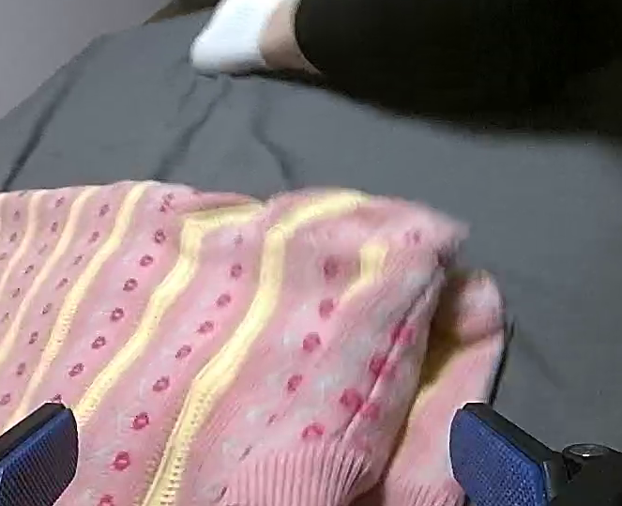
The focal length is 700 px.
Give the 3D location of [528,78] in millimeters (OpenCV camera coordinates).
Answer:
(132, -104, 402)

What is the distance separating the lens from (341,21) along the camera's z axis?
463 mm

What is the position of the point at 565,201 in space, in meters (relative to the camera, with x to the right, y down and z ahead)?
(0.130, -0.026, 0.343)

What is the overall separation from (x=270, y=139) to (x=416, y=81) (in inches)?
4.34

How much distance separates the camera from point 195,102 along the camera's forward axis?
1.880 feet

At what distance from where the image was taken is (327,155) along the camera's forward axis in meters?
0.445

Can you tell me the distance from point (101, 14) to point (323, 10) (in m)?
2.122

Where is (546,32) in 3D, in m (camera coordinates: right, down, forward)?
(0.138, -0.126, 0.378)

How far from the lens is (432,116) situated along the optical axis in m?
0.444

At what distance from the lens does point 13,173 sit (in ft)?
1.960

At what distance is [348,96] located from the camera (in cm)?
50.0

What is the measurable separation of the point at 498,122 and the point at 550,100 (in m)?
0.038

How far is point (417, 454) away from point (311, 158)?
0.250 meters

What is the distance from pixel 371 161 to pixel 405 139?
29 millimetres

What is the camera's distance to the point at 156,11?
259.7 centimetres

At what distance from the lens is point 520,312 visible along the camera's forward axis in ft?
0.981

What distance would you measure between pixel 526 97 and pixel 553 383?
214 mm

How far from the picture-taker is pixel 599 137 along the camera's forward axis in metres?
0.376
